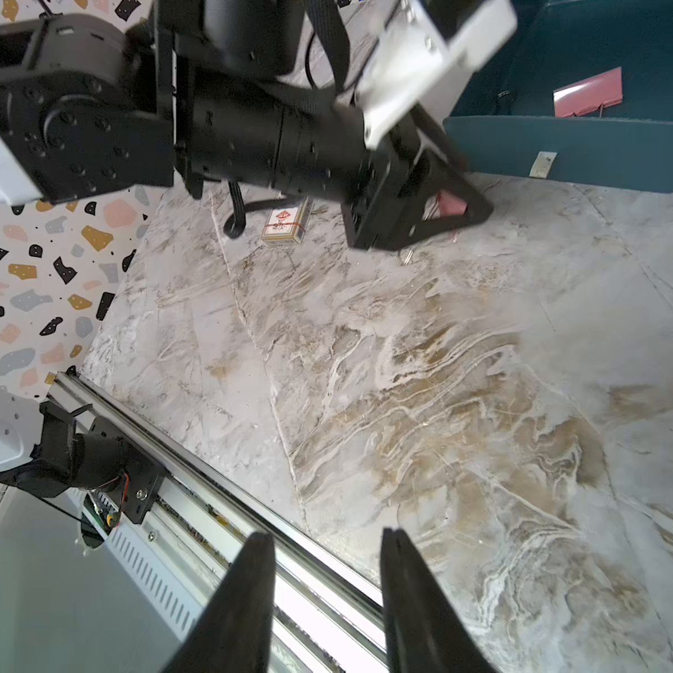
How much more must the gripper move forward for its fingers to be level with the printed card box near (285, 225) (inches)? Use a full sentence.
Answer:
Along where the gripper points, the separation between its tips and the printed card box near (285, 225) is 17.1 in.
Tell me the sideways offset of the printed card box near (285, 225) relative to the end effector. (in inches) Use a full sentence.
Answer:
With respect to the gripper tips, the lateral displacement of the printed card box near (285, 225) is 2.4 in to the left.
